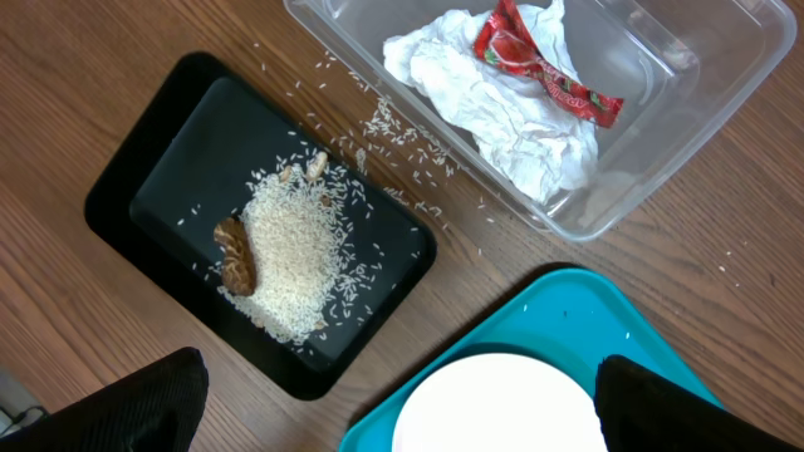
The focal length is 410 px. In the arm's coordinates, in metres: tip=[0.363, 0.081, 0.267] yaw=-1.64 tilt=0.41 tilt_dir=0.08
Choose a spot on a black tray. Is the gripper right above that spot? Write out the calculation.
Black tray: at (210, 136)
Where the gripper would land: (423, 252)
Gap right in the image ≈ -0.196 m
Gap up in the image ≈ 0.102 m
Image right, in the arm's axes = (cos(yaw), sin(yaw)) = (cos(-1.64), sin(-1.64)) = (-0.069, -0.998)
Image up, in the arm's axes = (-sin(yaw), cos(yaw)) = (0.998, -0.069)
Move = gap right * image right + gap up * image up = -0.196 * (-0.069, -0.998) + 0.102 * (0.998, -0.069) = (0.115, 0.189) m
Goal = tip + move = (0.363, 0.081) + (0.115, 0.189) = (0.478, 0.270) m
Length of the move = sqrt(0.115^2 + 0.189^2) = 0.221 m
Lined up (within 0.02 m)? 0.221 >= 0.02, so no
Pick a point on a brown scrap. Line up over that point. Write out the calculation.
Brown scrap: at (239, 271)
Where the gripper would land: (423, 252)
Gap right in the image ≈ -0.159 m
Gap up in the image ≈ -0.019 m
Image right, in the arm's axes = (cos(yaw), sin(yaw)) = (cos(-1.64), sin(-1.64)) = (-0.069, -0.998)
Image up, in the arm's axes = (-sin(yaw), cos(yaw)) = (0.998, -0.069)
Move = gap right * image right + gap up * image up = -0.159 * (-0.069, -0.998) + (-0.019) * (0.998, -0.069) = (-0.008, 0.160) m
Goal = tip + move = (0.363, 0.081) + (-0.008, 0.160) = (0.355, 0.241) m
Length of the move = sqrt((-0.008)^2 + 0.160^2) = 0.160 m
Lined up to begin with (within 0.02 m)? 0.160 >= 0.02, so no
